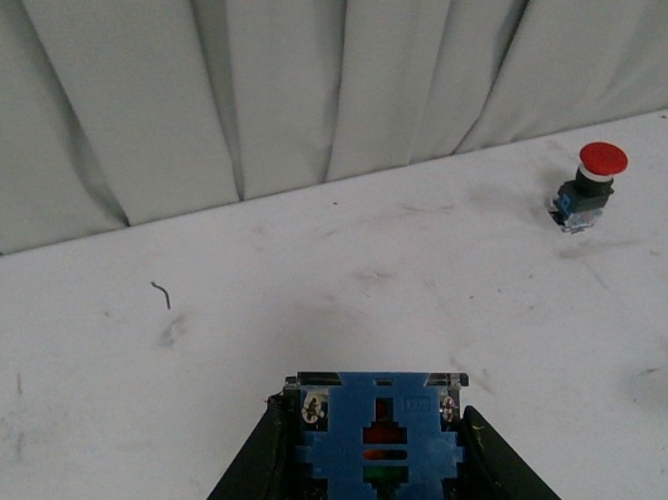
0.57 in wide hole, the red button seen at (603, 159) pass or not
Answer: No
